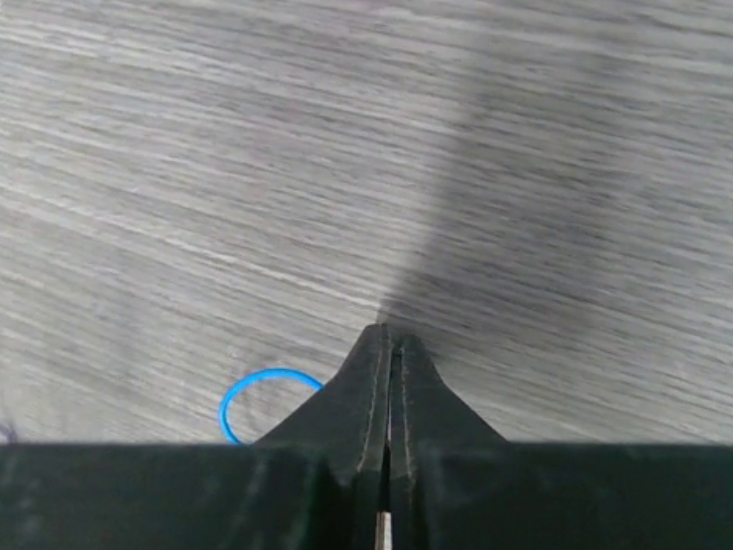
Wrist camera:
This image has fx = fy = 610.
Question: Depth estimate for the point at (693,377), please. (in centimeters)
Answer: Approximately 12.4 centimeters.

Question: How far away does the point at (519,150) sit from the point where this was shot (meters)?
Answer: Maybe 0.123 meters.

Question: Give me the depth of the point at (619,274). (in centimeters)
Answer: Approximately 12.3 centimeters.

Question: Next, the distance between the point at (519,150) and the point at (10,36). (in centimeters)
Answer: They're about 14.0 centimeters apart.

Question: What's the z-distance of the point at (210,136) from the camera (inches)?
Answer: Depth: 6.0 inches.

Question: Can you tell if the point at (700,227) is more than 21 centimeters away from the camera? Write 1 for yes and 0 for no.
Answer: 0

